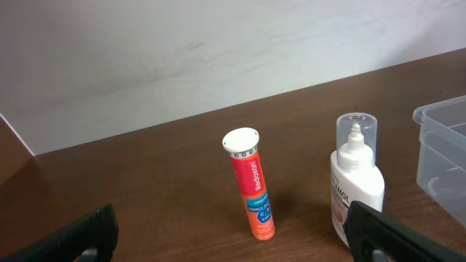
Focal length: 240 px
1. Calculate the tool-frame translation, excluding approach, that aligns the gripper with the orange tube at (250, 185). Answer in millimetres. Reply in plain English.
To line the gripper up with the orange tube at (250, 185) in its own frame, it should move 17 mm right and 77 mm down.
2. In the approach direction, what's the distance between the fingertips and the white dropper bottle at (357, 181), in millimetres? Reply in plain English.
Depth-wise, along the approach, the white dropper bottle at (357, 181) lies in front of the fingers by 89 mm.
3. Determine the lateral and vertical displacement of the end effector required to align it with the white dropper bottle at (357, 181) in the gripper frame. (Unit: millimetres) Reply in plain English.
The sideways and vertical offset from the gripper's axis to the white dropper bottle at (357, 181) is 106 mm right and 53 mm down.
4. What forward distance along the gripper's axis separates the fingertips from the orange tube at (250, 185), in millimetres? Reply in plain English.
Only counting the approach direction, the orange tube at (250, 185) is forward of the fingertip plane by 114 mm.
